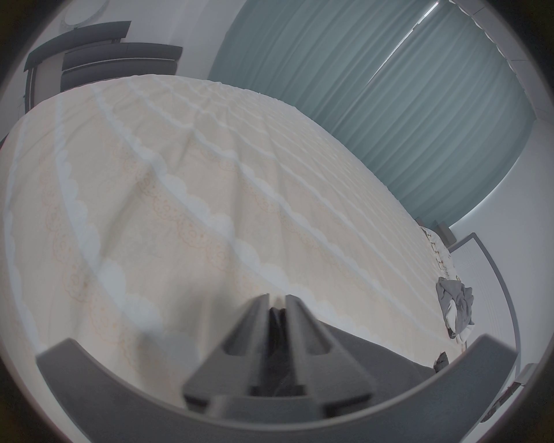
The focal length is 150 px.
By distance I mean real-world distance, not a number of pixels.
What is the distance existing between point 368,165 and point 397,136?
0.372 metres

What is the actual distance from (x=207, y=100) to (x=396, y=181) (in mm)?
1565

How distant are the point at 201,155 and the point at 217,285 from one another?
137 millimetres

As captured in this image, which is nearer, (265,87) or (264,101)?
(264,101)

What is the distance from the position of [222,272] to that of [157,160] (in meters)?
0.120

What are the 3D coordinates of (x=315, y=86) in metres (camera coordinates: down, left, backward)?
(-1.197, -0.353, -1.022)

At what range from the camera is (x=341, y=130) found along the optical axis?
1.145 meters

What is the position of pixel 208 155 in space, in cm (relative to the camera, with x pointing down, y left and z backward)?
(-7.4, 7.6, -15.1)

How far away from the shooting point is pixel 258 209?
0.143 metres

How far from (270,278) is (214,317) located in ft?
0.157

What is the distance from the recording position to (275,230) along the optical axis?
13.9 centimetres

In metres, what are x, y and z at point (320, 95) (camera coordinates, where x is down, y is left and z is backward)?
(-1.119, -0.396, -1.051)

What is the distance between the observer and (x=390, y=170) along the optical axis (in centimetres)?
112.6

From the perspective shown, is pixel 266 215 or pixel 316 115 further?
pixel 316 115

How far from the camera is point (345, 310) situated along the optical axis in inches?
4.90

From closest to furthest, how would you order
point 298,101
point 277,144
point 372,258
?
point 372,258, point 277,144, point 298,101

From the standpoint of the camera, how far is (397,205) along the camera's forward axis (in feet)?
2.570

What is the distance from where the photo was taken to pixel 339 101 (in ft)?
3.339

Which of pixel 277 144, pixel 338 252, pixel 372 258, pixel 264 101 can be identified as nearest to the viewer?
pixel 338 252

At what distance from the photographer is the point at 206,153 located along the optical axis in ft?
0.497

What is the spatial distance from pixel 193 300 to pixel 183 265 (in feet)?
0.075

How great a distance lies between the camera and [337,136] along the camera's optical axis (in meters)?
1.190
